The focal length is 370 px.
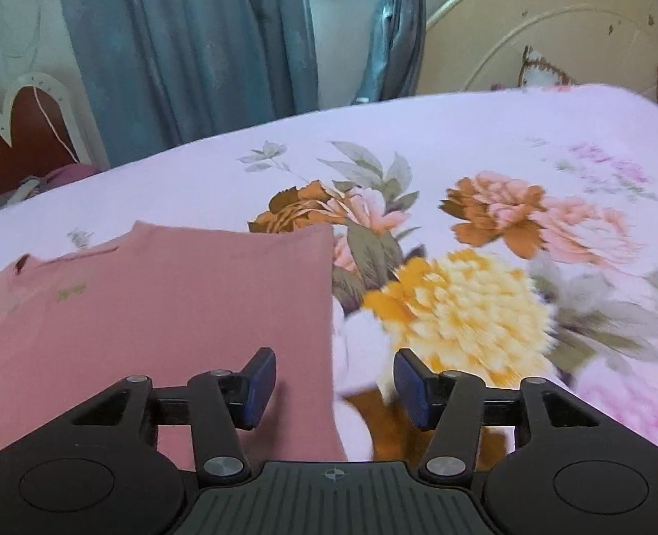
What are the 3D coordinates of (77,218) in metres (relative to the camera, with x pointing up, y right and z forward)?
(0.059, -0.307, 0.381)

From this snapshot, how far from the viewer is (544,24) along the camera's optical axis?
1.004 metres

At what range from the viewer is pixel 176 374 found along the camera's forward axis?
0.195 metres

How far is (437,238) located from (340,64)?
1129 mm

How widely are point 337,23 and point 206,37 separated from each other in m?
0.442

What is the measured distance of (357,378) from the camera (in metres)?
0.196

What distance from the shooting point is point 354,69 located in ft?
3.889

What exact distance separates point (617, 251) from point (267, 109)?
1143 mm

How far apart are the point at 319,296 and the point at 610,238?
235mm

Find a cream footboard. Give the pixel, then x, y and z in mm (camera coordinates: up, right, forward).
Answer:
(554, 26), at (900, 843, 1000)

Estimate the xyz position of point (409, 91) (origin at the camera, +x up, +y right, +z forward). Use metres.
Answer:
(0.594, 0.272, 1.150)

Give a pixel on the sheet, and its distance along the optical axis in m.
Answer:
[589, 158], 0.324 m

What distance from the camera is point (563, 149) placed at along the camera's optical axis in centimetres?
34.5

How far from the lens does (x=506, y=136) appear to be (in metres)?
0.375

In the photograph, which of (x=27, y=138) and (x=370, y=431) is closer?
(x=370, y=431)

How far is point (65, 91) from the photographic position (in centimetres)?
105.0

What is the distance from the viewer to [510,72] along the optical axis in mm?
1143

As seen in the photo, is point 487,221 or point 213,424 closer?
point 213,424

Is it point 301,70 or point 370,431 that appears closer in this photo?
point 370,431
